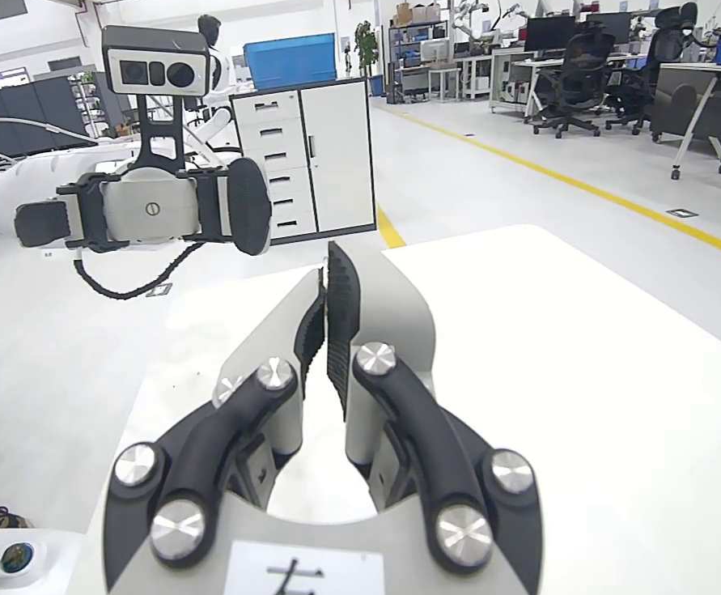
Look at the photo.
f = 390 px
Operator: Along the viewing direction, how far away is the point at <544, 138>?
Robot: about 426.6 cm
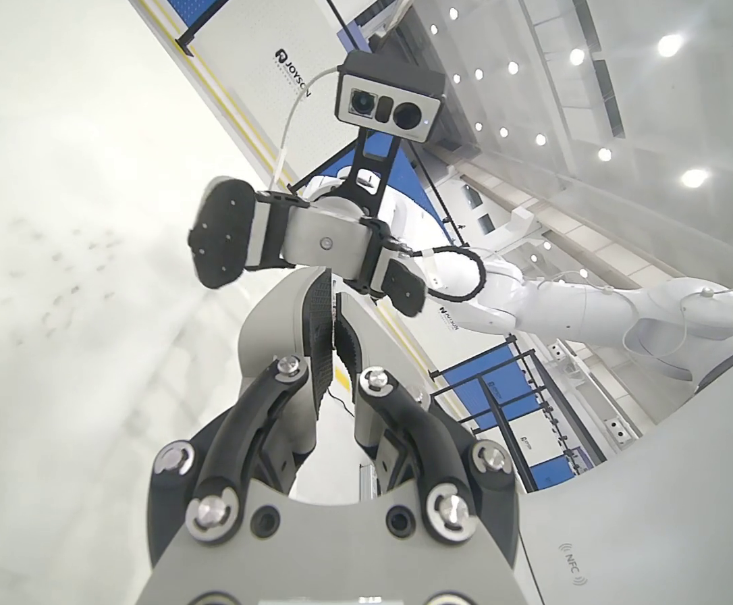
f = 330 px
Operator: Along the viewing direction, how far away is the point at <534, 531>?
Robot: about 36.7 cm
